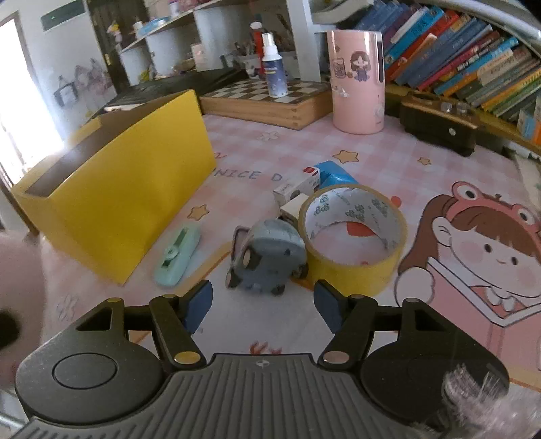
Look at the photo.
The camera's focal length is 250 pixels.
### In the actual world, the mint green cutter seen at (178,255) is how far from the black case seen at (440,124)? Tell me briefly.
0.391 m or so.

### I'd like the distance from the camera to the pink cylinder seen at (358,80). Tell me briefly.
Somewhere near 0.298 m.

### Would you say the black case seen at (440,124) or the wooden chessboard box seen at (267,101) is farther from the camera? Tell me briefly.
Farther: the wooden chessboard box

### distance from camera to the spray bottle seen at (276,67)? Answer in a sentence.
The camera is 0.366 m from the spray bottle seen at (276,67).

### how much further is point (112,113) than the mint green cutter seen at (178,255) from the cam
Answer in a sentence.
That's about 0.116 m.

### I need to know: is the yellow box seen at (112,202) nearer the camera than point (232,156) is?
Yes.

### In this picture, how far from the camera is the small grey-blue toy car seen at (267,258)? Tell me briefly.
Somewhere near 0.158 m.

